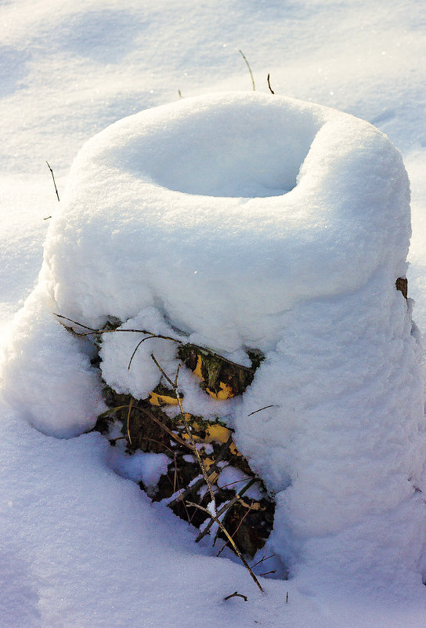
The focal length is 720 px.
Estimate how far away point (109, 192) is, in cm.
96.5
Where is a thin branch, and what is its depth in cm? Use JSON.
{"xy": [229, 539], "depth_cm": 84.9}
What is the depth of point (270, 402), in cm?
90.7
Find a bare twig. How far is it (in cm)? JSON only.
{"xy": [189, 430], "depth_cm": 88.7}
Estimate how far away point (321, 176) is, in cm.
94.9
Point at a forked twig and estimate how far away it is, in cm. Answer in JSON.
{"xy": [236, 529], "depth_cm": 94.7}
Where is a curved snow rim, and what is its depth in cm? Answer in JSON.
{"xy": [230, 230], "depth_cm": 89.4}
